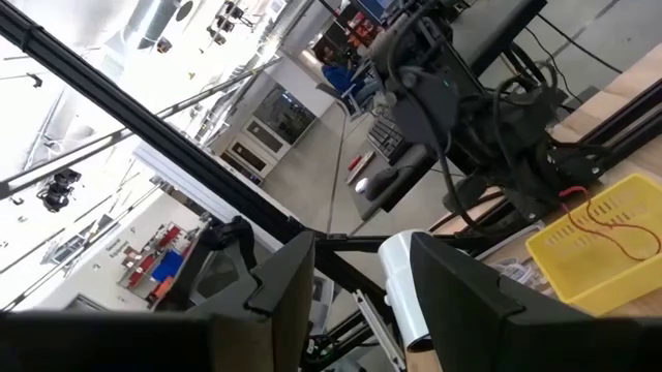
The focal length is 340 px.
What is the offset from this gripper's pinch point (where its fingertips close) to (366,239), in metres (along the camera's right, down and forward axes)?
(0.053, 0.073, 0.488)

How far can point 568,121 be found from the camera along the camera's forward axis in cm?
62.9

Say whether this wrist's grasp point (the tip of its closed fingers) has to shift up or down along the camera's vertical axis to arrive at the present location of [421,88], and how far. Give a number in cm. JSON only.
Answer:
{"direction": "up", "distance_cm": 11.6}

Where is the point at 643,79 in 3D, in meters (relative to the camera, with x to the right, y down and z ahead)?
(0.517, -0.179, 0.551)

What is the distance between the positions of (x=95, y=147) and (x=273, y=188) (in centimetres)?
262.0

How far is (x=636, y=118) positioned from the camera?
19.90 inches

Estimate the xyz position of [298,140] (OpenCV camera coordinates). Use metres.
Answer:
(-0.517, -0.757, 5.364)

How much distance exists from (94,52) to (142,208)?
7.266 ft

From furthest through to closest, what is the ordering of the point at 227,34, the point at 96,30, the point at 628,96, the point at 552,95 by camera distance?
the point at 227,34 → the point at 96,30 → the point at 628,96 → the point at 552,95

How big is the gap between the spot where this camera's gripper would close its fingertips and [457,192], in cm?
29.4

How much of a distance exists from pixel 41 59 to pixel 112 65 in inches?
139.02

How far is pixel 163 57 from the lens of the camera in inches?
150.17

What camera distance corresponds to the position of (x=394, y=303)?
47.4cm

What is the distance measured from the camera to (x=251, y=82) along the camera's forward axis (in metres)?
5.152

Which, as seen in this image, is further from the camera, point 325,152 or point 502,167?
point 325,152

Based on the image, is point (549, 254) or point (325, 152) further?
point (325, 152)

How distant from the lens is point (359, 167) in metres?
1.261

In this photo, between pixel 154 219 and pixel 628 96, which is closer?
pixel 628 96

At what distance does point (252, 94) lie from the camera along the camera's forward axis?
5.205 metres

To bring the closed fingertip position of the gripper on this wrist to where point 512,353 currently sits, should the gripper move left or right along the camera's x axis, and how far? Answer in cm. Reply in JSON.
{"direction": "right", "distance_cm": 2.0}

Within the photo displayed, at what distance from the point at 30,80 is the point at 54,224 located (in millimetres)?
2244

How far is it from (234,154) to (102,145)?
201.1cm

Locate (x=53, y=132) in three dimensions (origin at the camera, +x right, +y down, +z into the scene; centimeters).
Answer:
(-292.1, -57.6, 350.2)

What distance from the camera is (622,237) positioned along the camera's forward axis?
0.416 metres

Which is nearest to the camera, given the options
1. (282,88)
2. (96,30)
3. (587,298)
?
(587,298)

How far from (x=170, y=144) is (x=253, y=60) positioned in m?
4.998

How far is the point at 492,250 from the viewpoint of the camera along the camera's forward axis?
55.8 cm
